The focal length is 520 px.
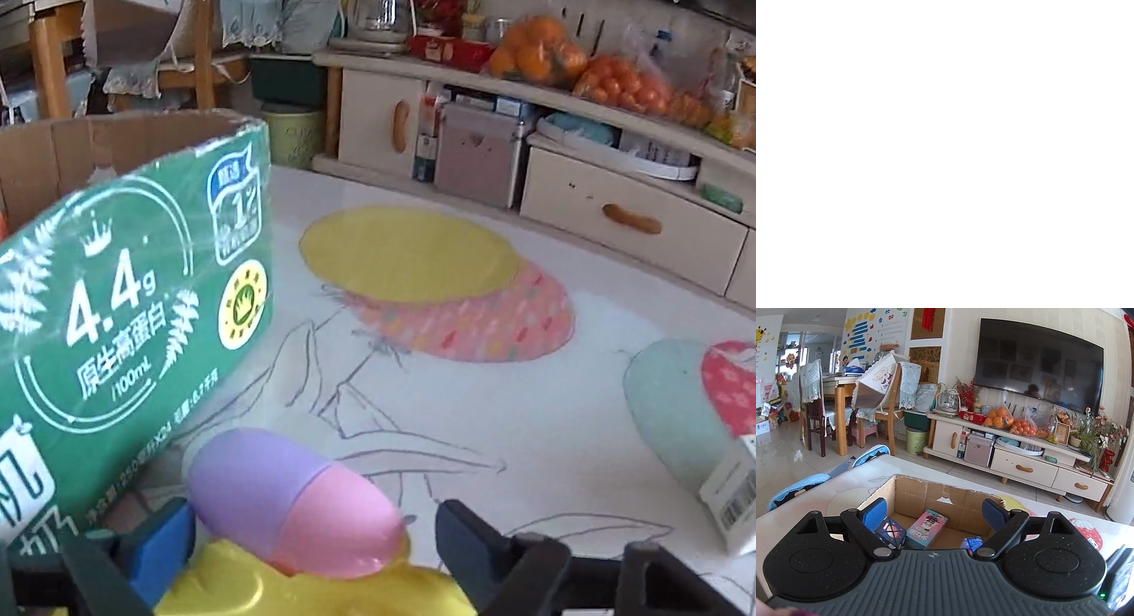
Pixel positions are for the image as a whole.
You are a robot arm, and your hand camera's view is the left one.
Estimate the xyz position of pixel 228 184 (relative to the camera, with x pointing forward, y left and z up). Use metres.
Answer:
(0.177, 0.051, 0.044)

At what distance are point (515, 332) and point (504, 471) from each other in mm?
92

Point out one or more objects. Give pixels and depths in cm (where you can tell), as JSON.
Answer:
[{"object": "purple-and-pink egg", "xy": [295, 502]}, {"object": "white table", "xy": [461, 401], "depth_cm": 21.5}, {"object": "yellow toy", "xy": [313, 606], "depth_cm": 9.8}]

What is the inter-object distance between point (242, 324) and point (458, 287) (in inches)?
5.01

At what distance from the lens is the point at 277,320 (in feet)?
0.832

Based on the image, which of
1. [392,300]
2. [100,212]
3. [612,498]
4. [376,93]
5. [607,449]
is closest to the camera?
[100,212]

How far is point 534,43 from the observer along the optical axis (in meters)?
0.987

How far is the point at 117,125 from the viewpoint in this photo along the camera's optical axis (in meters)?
0.216

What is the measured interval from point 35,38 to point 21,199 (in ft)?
4.497

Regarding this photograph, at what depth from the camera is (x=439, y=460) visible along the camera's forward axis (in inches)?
7.38

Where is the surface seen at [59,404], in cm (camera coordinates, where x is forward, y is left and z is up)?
(11.8, 8.4, -2.3)

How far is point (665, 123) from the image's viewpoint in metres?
0.954

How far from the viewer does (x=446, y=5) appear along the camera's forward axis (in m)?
1.240

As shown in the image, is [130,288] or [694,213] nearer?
[130,288]

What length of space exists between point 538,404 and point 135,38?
1551 millimetres

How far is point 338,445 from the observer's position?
0.623 ft

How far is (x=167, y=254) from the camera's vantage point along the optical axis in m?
0.152

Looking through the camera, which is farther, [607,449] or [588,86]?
[588,86]
